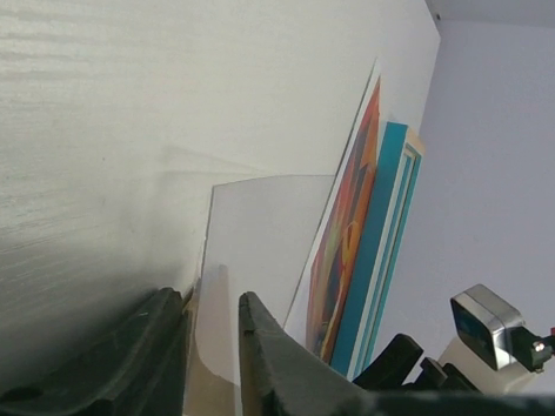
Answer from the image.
I want to know how far the spot at (119, 35) is from the spot at (64, 354). I need it in mm. Roughly is fine. Answer in a sentence. It comes to 67 mm.
Find the depth of the spot at (526, 18). I need it in mm. Roughly is fine. Answer in a sentence. The depth is 804 mm.
From the spot at (267, 61), how far is the spot at (295, 350) (mm)? Roughly is fine. Tell me briefly. ~113 mm
